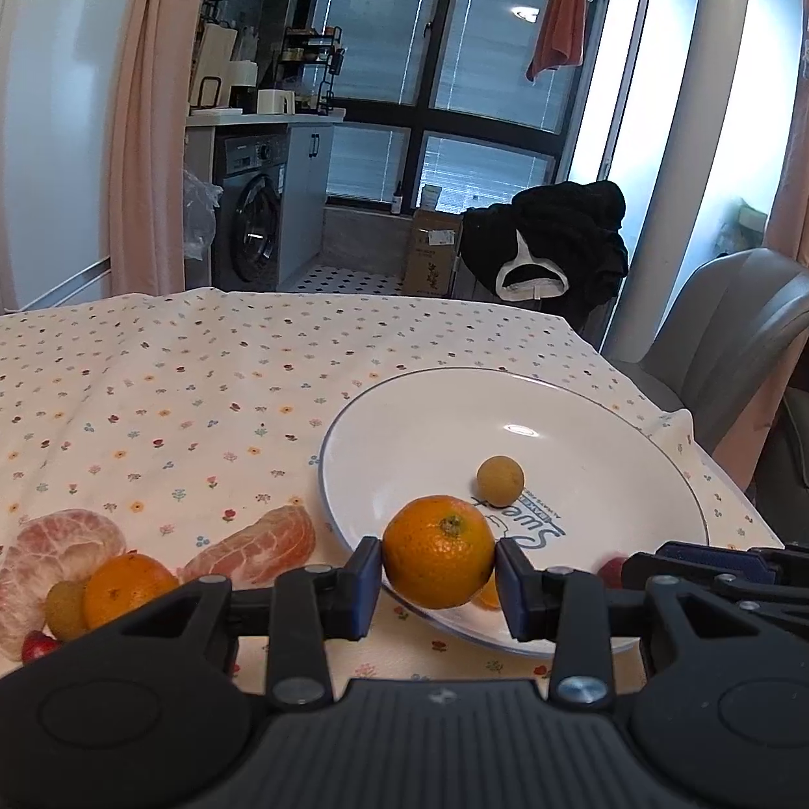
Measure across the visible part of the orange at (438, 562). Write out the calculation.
Actual size ~ 3.5 cm
Edges: (438, 496), (438, 608)
Size in pixels = 608 - 496 = 112 px
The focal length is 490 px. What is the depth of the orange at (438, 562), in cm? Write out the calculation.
Depth = focal length * actual size / size in pixels = 490 * 3.5 / 112 = 15.3 cm
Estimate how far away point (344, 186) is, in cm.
249.2
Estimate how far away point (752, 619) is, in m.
0.071
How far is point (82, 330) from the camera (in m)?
0.349
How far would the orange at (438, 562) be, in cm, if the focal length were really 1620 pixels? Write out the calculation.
Depth = focal length * actual size / size in pixels = 1620 * 3.5 / 112 = 50.6 cm
